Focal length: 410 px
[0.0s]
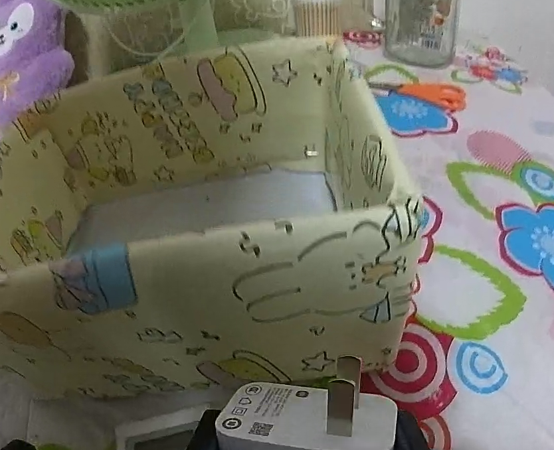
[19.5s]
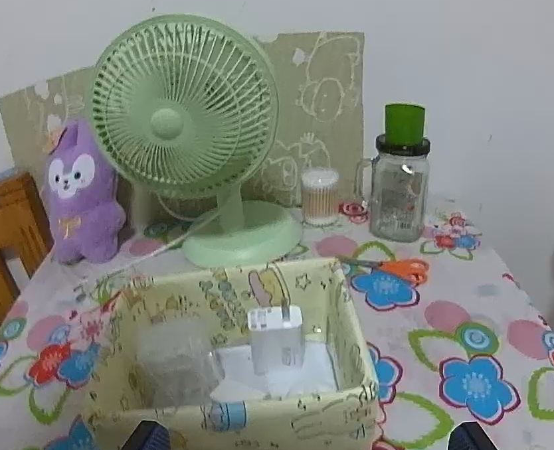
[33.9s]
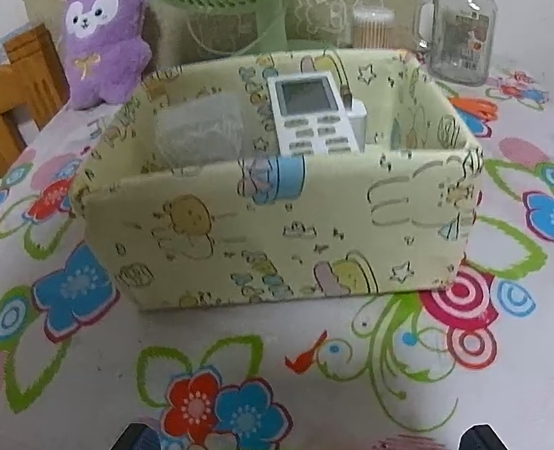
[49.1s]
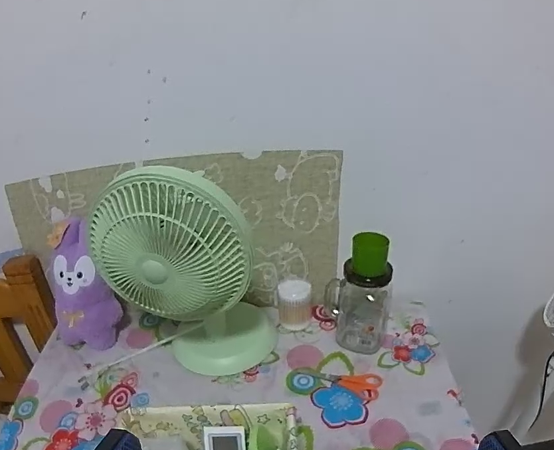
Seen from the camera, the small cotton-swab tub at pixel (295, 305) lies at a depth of 649 millimetres.
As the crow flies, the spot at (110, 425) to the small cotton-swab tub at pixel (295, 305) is 345 millimetres.
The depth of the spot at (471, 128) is 609 millimetres.
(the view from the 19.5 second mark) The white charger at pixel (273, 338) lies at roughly 338 millimetres from the camera.
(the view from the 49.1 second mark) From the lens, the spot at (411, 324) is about 672 millimetres away.
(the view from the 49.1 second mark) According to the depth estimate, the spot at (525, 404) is 897 millimetres from the camera.
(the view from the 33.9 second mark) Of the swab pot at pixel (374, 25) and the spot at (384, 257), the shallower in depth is the spot at (384, 257).
